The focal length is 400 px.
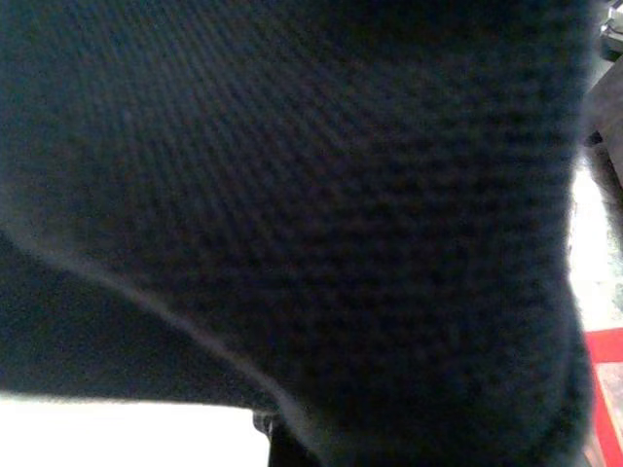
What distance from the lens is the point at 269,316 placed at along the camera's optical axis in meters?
0.07

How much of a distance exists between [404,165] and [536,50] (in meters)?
0.03

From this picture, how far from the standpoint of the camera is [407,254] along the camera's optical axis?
0.221 feet

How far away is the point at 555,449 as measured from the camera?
0.241ft

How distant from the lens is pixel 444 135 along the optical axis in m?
0.07

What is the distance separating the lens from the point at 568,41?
0.210ft

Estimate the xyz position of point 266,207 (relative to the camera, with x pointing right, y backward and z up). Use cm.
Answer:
(-0.8, -7.1, 0.4)

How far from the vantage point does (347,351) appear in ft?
0.22

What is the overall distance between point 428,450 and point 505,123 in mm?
60

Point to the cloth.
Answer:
(291, 196)

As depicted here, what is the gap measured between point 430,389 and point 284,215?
3.9 cm

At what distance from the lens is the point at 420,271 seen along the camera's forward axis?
0.07m

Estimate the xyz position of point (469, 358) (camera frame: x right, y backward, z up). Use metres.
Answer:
(0.027, -0.067, -0.022)

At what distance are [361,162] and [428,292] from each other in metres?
0.03

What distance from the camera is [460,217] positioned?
67 mm
